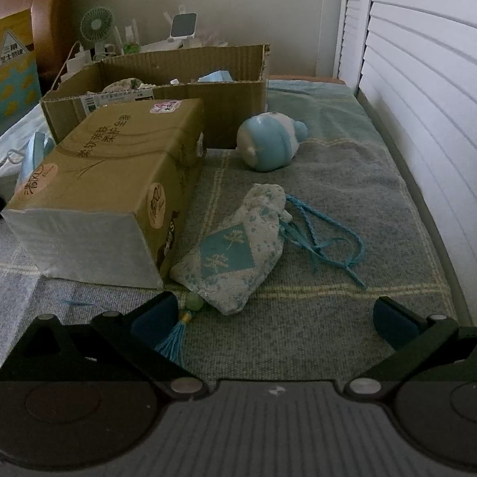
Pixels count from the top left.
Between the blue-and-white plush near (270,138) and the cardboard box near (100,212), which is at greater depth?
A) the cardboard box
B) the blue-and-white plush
B) the blue-and-white plush
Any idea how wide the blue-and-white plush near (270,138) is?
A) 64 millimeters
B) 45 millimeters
B) 45 millimeters
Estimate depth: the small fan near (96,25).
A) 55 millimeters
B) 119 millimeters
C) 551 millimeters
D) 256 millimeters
C) 551 millimeters
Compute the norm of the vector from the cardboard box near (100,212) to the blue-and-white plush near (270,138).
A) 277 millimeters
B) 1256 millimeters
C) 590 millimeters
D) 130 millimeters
D) 130 millimeters
